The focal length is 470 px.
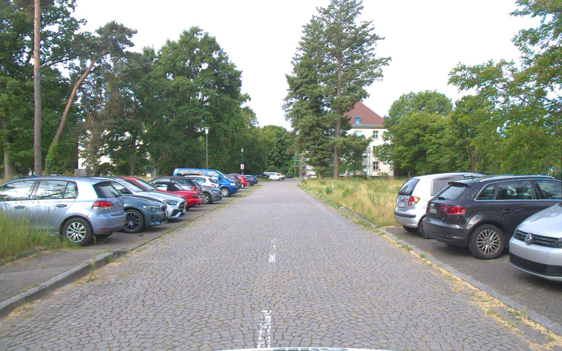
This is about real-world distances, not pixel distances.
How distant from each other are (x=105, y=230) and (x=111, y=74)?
50.9 m

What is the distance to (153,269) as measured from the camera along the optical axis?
787 cm

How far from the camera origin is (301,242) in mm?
10593

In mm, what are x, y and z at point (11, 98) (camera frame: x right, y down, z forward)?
(-31661, -8239, 54670)

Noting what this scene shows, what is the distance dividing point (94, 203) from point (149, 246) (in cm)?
152

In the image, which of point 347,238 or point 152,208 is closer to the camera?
point 347,238

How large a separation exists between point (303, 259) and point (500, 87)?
392 inches

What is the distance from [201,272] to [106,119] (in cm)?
5612

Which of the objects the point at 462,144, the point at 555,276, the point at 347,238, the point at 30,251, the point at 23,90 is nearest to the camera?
the point at 555,276

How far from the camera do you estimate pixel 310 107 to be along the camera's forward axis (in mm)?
75628

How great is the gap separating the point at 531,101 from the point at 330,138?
185ft

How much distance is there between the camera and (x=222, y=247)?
400 inches

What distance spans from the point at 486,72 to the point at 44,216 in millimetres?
13100

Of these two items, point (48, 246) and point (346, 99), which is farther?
point (346, 99)

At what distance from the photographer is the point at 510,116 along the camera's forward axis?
1389 cm

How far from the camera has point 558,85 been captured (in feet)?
43.0

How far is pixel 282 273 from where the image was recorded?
735cm

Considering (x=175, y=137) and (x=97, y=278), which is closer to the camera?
(x=97, y=278)

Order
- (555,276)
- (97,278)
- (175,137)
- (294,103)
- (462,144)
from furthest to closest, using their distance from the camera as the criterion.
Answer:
1. (294,103)
2. (175,137)
3. (462,144)
4. (97,278)
5. (555,276)

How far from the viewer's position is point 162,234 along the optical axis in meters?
12.8

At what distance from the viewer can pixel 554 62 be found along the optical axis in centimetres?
1443

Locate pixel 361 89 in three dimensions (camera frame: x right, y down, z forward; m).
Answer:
(11.63, -12.05, 72.30)

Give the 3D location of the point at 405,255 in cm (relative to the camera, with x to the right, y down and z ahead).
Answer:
(234, 155, 924)
